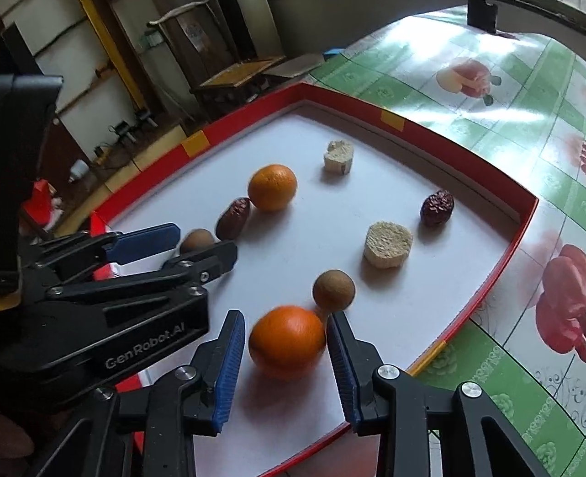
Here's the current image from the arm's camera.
Question: I'd like the distance from the camera to the spot at [98, 104].
A) 342.1 centimetres
B) 218.0 centimetres
C) 138.9 centimetres
D) 537.0 centimetres
Answer: C)

Question: The spot at [264, 253]: more than 9 centimetres from the lens or not?
A) Yes
B) No
Answer: A)

Question: Which one is more distant from the lens: the spot at [341, 349] or the spot at [249, 109]?
A) the spot at [341, 349]
B) the spot at [249, 109]
Answer: B)

Question: Say which is more distant from the camera: the spot at [134, 163] or the spot at [511, 154].
A) the spot at [134, 163]
B) the spot at [511, 154]
Answer: A)

Question: Based on this photo, what's the distance between the spot at [511, 154] and the spot at [249, 109]?
A) 39.8 centimetres
B) 26.7 centimetres
Answer: B)

Question: Kindly provide the distance between the spot at [98, 104] and the spot at [341, 349].
A) 77.5 centimetres
B) 206.6 centimetres
C) 47.4 centimetres
D) 126.5 centimetres
Answer: B)

Question: Need depth of the spot at [153, 146] from the camera.
A) 144.3 centimetres
B) 274.1 centimetres
Answer: A)

